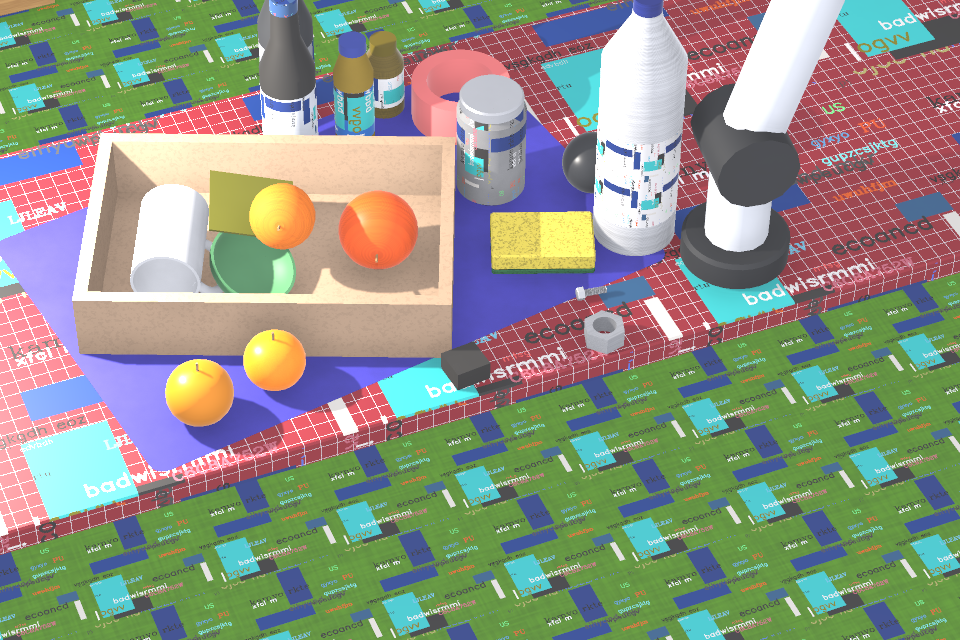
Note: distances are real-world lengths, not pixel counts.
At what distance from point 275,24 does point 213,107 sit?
0.807 ft

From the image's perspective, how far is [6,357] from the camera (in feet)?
8.816

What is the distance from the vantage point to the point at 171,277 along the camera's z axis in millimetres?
2744

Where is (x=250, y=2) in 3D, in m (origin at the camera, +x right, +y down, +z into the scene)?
(-0.360, -0.498, 4.135)

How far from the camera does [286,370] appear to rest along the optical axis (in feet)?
8.595

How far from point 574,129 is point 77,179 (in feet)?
1.816

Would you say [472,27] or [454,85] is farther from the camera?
[472,27]

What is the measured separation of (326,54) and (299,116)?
4.052ft

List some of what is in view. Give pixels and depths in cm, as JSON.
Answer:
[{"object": "bolt", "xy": [589, 292], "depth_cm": 275.1}]

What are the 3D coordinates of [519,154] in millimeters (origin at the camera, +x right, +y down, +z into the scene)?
(42, -177, 2821)

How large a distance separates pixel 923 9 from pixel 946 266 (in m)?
0.433

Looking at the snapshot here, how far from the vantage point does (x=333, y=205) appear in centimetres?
285.3

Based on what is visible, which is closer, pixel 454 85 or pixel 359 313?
pixel 359 313

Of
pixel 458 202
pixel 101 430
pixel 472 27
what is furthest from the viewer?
pixel 472 27

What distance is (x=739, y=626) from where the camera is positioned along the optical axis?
3242 millimetres

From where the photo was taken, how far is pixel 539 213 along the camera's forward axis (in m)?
2.811

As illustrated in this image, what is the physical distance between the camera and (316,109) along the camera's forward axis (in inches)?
112.05

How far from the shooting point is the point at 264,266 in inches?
108.96
